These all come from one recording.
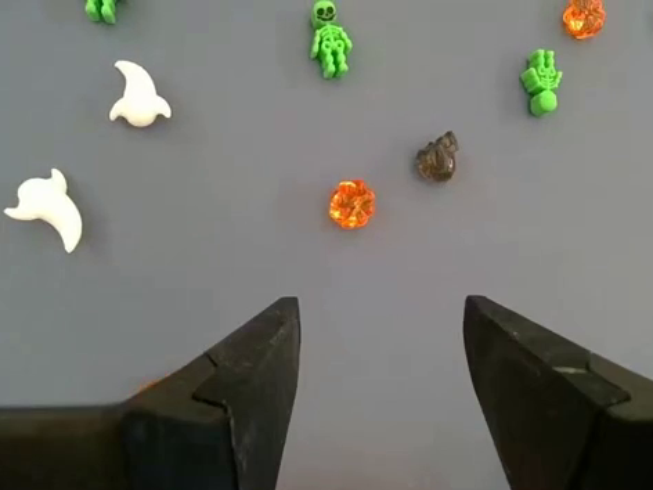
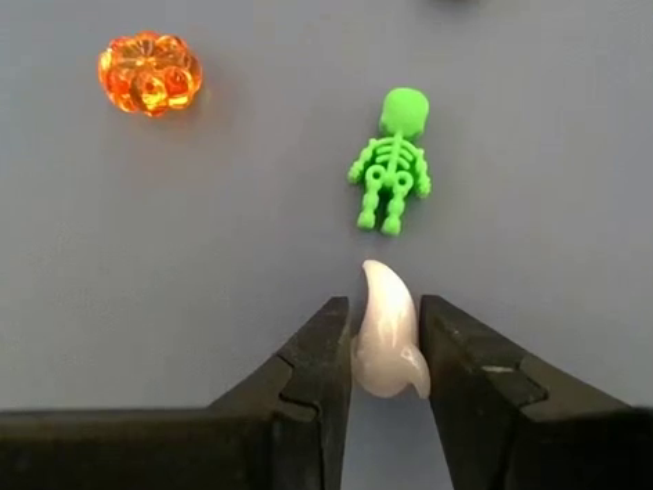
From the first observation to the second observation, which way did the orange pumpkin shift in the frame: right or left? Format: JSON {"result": "left"}
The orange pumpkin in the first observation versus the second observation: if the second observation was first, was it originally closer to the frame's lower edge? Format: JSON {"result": "no"}
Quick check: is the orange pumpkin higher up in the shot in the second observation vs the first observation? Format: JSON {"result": "yes"}
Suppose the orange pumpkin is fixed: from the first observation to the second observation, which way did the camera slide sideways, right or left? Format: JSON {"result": "right"}
